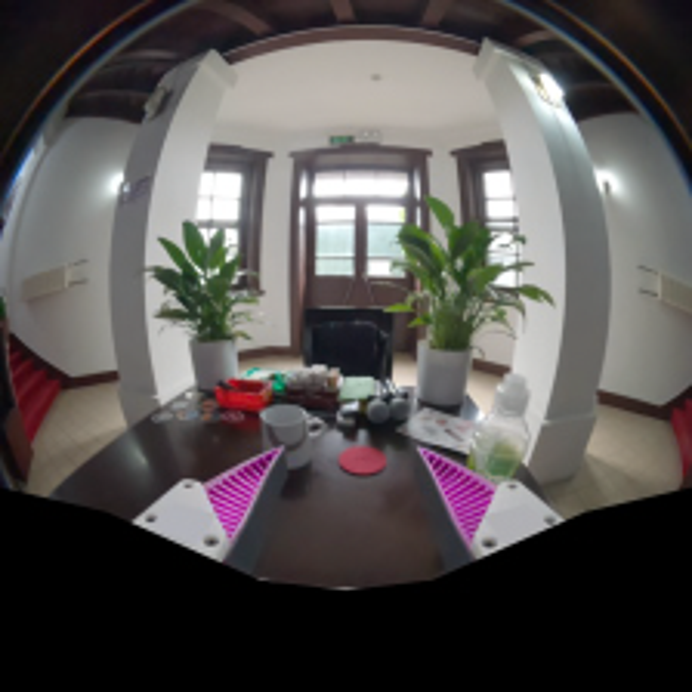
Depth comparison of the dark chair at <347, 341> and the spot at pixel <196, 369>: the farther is the dark chair at <347, 341>.
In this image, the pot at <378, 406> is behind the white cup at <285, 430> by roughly 18.4 centimetres.
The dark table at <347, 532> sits 31.9 centimetres from the camera.
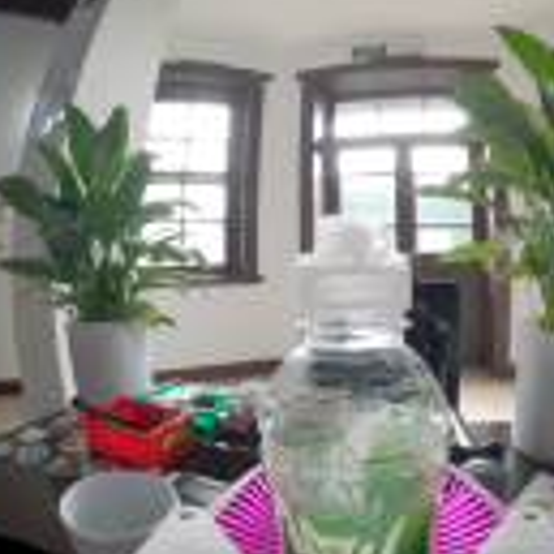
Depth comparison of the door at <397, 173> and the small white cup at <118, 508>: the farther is the door.
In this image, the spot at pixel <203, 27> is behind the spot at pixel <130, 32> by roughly 147.3 centimetres.
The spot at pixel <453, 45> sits 266.9 centimetres from the camera.
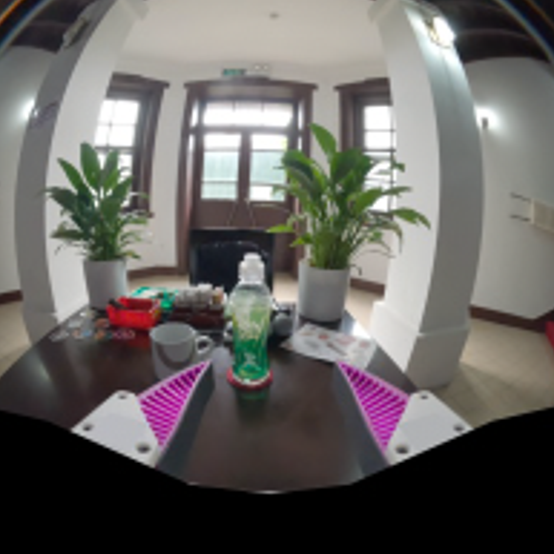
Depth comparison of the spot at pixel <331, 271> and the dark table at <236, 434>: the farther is the spot at pixel <331, 271>.
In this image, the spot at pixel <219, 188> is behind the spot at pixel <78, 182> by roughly 285.5 centimetres.
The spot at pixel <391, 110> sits 251.2 centimetres from the camera.
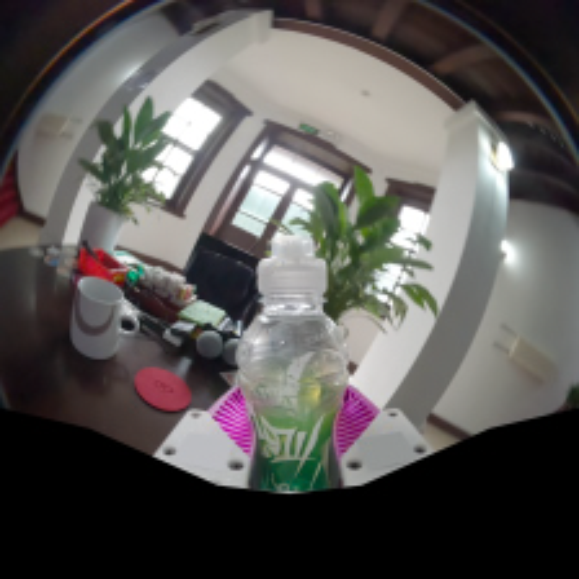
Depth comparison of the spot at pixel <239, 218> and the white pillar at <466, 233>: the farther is the spot at pixel <239, 218>.
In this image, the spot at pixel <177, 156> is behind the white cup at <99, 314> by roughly 238.9 centimetres.
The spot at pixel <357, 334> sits 302.1 centimetres from the camera.
